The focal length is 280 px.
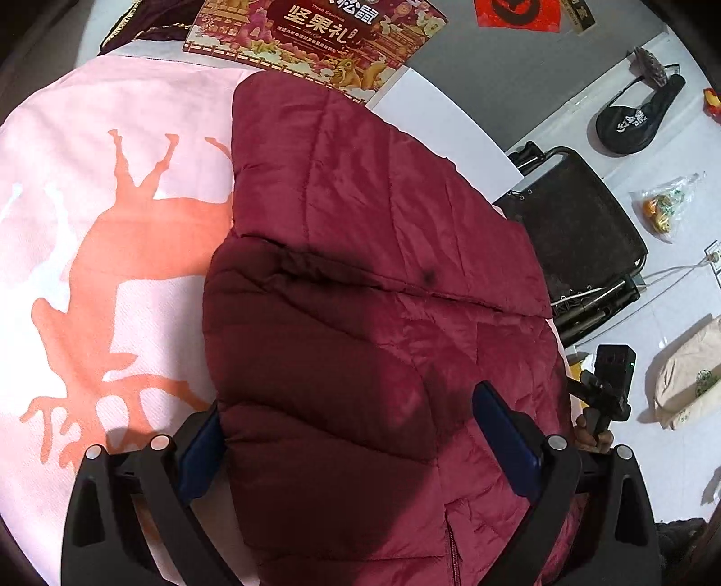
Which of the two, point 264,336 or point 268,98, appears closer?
point 264,336

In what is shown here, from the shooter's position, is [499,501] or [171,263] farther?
[499,501]

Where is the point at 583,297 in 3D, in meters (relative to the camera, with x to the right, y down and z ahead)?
(0.637, -0.026, 0.609)

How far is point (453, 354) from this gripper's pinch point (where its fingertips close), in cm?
6.4

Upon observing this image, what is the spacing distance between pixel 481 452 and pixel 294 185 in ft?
0.577

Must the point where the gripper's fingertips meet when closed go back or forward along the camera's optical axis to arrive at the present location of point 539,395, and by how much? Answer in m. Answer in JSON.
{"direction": "forward", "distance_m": 0.108}

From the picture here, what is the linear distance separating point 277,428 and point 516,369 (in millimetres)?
202

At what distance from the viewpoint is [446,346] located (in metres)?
0.162

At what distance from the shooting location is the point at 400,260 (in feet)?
0.488

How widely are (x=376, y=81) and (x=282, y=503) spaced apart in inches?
25.28

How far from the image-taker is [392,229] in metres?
0.153

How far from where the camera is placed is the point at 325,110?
13.9 cm

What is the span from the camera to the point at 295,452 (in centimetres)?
8.3

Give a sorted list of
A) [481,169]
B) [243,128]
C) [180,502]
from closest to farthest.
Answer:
[180,502] → [243,128] → [481,169]

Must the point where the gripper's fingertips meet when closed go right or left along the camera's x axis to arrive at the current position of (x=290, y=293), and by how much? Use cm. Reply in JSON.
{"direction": "left", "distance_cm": 2.9}

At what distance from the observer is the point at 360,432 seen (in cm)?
10.1

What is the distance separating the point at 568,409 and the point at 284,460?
0.464 meters

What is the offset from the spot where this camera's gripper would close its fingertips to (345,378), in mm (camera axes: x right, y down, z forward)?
(-6, -7, -26)

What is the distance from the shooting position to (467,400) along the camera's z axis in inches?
5.84

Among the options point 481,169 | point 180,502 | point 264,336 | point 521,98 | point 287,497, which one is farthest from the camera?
point 521,98

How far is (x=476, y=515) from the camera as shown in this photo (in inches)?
4.75

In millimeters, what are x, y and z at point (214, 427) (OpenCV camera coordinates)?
(-51, 42, 81)

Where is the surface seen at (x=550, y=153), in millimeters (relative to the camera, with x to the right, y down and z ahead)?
(680, -551, 712)

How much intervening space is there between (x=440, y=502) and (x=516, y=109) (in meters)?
1.100

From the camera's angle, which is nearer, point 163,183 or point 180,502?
point 180,502

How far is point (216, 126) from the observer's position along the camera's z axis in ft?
0.585

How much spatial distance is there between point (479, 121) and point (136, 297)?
3.370 feet
